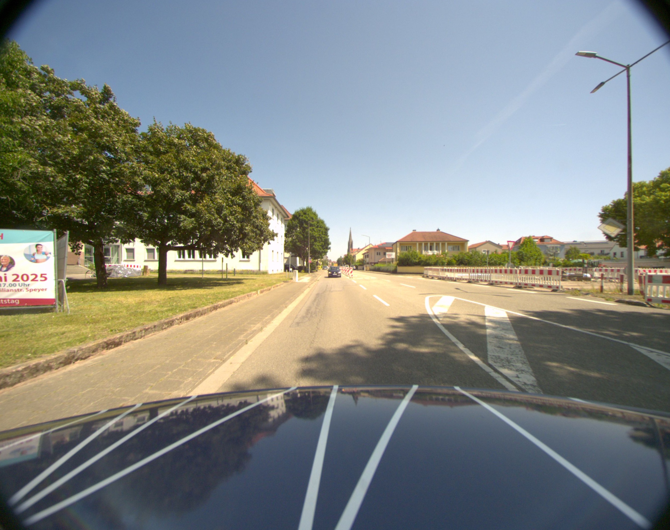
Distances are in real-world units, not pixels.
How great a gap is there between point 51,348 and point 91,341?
0.45m

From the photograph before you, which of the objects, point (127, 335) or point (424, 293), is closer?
point (127, 335)

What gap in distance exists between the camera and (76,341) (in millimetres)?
4118

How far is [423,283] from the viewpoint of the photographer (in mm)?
18483

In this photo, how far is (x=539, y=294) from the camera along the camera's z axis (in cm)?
1093

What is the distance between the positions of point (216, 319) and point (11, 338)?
141 inches

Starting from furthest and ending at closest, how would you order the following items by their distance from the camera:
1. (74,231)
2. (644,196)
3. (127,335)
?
(644,196) → (74,231) → (127,335)

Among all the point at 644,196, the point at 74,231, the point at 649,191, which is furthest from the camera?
the point at 644,196

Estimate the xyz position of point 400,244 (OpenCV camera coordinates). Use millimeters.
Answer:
(14808, -5458, 54676)

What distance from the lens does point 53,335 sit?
14.5 ft

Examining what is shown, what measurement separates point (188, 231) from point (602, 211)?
44.7 metres

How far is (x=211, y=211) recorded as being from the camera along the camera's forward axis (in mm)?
10925

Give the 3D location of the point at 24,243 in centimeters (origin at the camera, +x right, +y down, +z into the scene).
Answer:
(-699, -53, 527)

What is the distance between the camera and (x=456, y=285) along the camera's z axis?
51.8 ft

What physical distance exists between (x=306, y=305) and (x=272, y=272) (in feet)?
79.6

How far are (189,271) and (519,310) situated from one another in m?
32.8

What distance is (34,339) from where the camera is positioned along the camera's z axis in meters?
4.24

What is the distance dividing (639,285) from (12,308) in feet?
63.3

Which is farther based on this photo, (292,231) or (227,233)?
(292,231)

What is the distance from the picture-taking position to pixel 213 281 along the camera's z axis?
1911 centimetres

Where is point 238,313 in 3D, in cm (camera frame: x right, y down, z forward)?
(-315, 149, 762)

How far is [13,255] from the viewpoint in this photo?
522 centimetres

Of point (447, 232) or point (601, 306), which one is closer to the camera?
point (601, 306)
